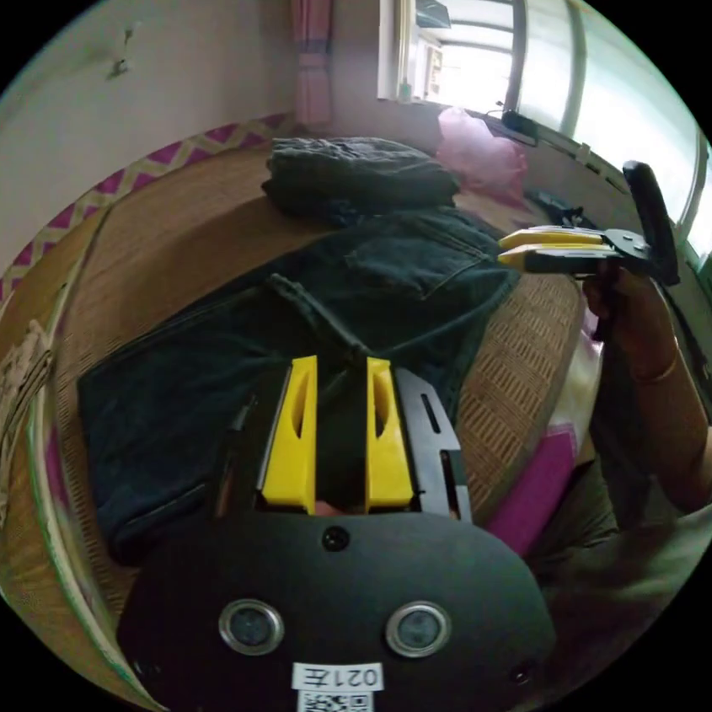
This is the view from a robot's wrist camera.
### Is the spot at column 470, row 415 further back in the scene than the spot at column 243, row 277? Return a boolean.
False

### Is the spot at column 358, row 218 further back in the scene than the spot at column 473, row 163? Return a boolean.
False

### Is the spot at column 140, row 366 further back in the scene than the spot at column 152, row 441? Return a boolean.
True

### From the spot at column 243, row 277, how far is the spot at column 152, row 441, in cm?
28 centimetres.

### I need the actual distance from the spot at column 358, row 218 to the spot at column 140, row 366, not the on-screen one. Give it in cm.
49 centimetres.

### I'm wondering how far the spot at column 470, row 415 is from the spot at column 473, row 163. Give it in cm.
91 centimetres.

